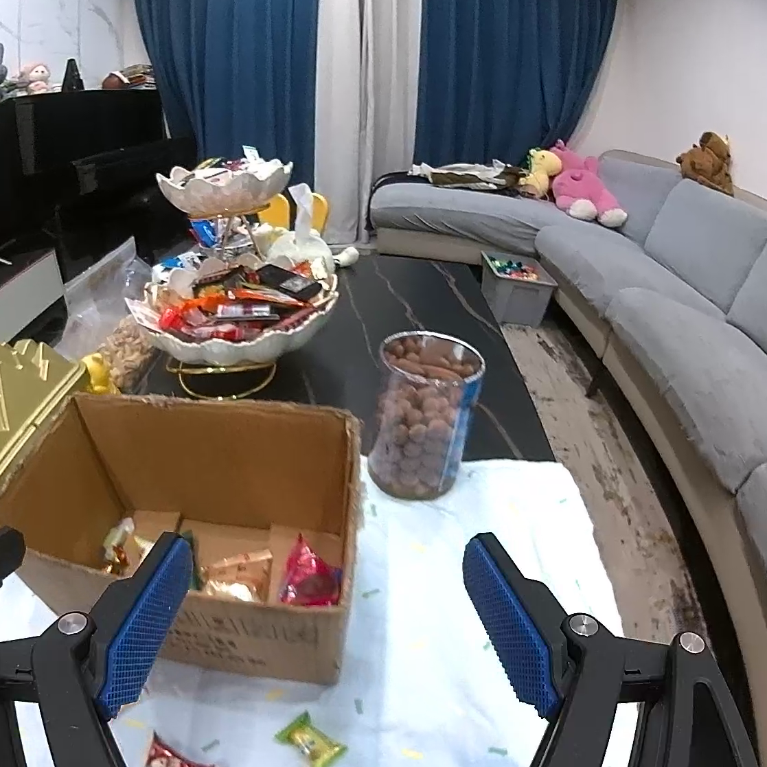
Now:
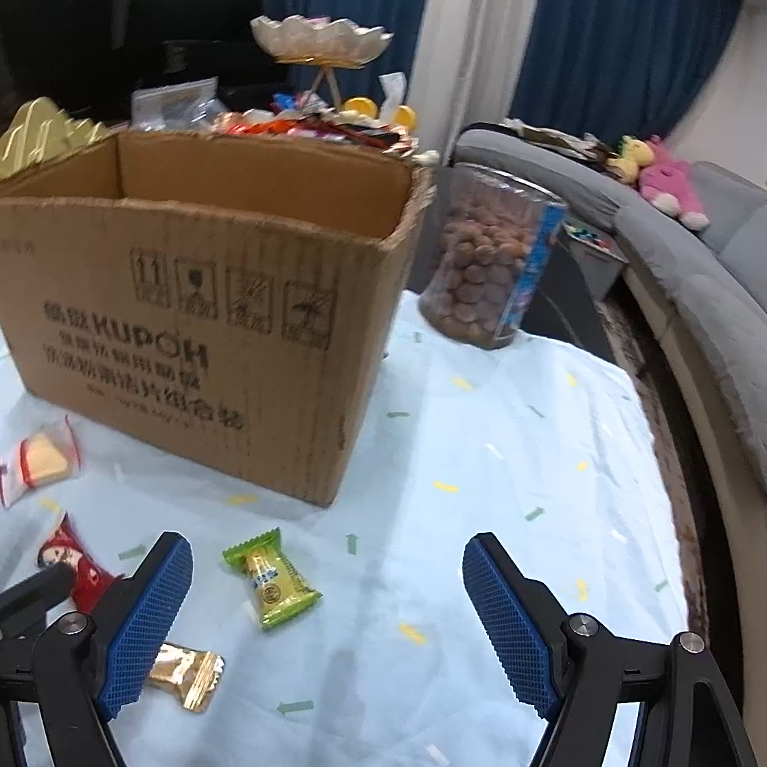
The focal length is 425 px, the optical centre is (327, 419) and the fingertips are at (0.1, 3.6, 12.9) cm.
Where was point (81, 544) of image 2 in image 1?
[175, 751]
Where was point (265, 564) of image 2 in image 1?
[304, 737]
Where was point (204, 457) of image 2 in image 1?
[236, 669]
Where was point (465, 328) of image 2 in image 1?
[412, 489]
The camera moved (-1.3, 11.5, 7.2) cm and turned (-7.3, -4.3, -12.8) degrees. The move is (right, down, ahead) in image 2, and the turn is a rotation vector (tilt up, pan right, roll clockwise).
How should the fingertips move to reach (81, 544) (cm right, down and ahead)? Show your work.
Same point in image 1: (175, 751)
Lens distortion: too large to triangulate
Estimated depth ≈ 18.2 cm
Right of the camera ≈ -12.5 cm
Down from the camera ≈ 6.3 cm
Offset = (right, down, depth) - fingertips = (-12.5, 6.3, 18.2) - (0.1, 3.6, 12.9) = (-12.6, 2.7, 5.3) cm
Between the fingers? no
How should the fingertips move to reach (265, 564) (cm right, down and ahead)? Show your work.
Same point in image 1: (304, 737)
Lens distortion: too large to triangulate
Estimated depth ≈ 18.8 cm
Right of the camera ≈ -2.9 cm
Down from the camera ≈ 6.7 cm
Offset = (right, down, depth) - fingertips = (-2.9, 6.7, 18.8) - (0.1, 3.6, 12.9) = (-3.0, 3.1, 5.9) cm
Between the fingers? no
